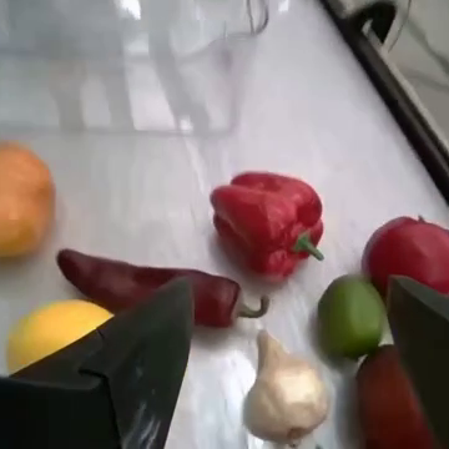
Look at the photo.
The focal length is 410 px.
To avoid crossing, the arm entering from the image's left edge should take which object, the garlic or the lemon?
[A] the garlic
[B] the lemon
[B] the lemon
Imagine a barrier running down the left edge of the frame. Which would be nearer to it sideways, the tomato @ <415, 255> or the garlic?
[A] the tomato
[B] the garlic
[B] the garlic
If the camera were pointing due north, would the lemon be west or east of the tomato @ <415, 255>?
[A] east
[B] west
[B] west
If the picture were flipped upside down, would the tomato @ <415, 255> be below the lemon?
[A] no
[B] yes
[B] yes
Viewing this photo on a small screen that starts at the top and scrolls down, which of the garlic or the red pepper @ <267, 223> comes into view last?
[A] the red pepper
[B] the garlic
[B] the garlic
